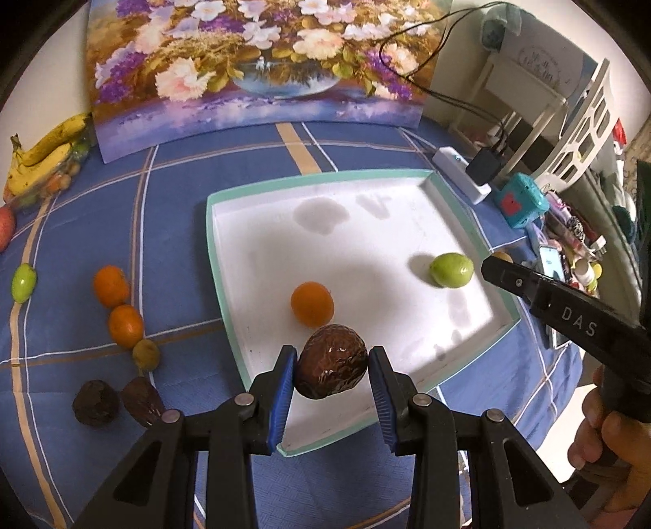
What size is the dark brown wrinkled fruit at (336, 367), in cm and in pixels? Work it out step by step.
True size ≈ 3.0 cm
Opposite edges: (302, 350), (360, 379)
Size in the image = √((360 − 302)² + (379 − 350)²) = 65 px
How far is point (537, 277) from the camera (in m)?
0.10
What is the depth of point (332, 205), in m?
0.27
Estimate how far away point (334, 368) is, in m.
0.10
